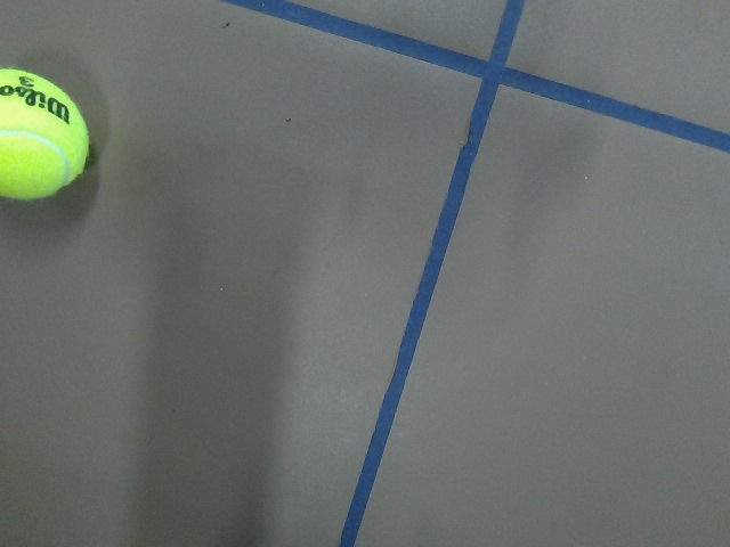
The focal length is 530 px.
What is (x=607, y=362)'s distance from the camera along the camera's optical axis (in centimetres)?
33.4

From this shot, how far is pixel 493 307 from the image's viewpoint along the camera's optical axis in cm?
33.0

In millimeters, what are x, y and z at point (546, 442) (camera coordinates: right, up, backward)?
(117, -111, -342)

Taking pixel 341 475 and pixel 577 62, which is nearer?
pixel 577 62

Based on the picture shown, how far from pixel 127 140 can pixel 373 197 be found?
0.503ft

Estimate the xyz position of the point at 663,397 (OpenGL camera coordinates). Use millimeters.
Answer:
(190, -80, -336)

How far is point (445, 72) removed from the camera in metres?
0.31

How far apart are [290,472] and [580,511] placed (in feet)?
0.63

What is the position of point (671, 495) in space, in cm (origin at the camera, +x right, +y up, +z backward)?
(20.1, -14.7, -34.6)

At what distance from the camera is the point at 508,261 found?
0.33m

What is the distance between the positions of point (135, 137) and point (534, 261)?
0.26 metres

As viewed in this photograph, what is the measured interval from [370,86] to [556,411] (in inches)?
9.25

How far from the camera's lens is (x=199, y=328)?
33.5 centimetres

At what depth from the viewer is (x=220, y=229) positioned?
326mm

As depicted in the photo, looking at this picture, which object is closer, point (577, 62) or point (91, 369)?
point (577, 62)

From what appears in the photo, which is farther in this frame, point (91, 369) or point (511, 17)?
point (91, 369)

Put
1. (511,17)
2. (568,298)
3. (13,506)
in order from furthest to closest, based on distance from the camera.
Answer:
(13,506)
(568,298)
(511,17)

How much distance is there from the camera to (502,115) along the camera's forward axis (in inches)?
12.37

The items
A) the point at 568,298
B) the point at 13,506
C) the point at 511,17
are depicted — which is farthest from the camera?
the point at 13,506

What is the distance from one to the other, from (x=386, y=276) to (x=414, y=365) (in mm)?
60

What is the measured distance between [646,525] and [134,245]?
379mm

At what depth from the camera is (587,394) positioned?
0.34m

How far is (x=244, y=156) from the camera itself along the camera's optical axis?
32.0cm
